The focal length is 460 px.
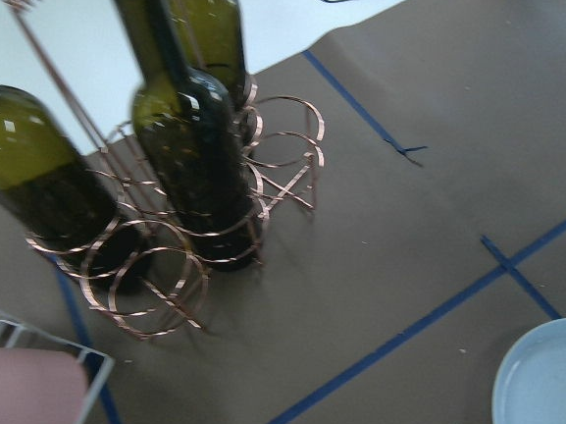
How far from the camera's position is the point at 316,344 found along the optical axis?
1.297 feet

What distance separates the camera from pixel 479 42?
1.854 ft

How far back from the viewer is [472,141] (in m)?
0.496

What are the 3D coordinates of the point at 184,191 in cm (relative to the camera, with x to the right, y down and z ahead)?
(-7.1, -1.5, 33.3)

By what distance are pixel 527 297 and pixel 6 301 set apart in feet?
1.570

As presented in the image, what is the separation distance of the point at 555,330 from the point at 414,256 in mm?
135

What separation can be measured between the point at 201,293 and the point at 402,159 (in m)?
0.250

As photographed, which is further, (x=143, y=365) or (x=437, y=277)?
(x=437, y=277)

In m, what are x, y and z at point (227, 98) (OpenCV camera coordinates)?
(-0.037, -0.074, 0.302)

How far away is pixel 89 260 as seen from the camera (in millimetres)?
399

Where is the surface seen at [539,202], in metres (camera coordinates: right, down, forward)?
(0.261, -0.010, 0.461)

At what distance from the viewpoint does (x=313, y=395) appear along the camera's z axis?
1.240 ft

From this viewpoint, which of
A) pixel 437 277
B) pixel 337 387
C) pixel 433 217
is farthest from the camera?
pixel 433 217

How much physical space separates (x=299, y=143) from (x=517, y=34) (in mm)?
324

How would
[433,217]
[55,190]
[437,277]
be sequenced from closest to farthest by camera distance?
[55,190] → [437,277] → [433,217]

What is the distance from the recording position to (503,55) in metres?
0.555

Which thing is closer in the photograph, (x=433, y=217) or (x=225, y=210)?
(x=225, y=210)

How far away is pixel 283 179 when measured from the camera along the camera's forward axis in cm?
47.5

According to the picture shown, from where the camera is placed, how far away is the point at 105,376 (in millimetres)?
384

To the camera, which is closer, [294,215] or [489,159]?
[294,215]

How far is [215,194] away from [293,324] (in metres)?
0.141

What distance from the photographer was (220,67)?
1.397ft

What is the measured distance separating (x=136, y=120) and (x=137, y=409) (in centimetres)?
23.5
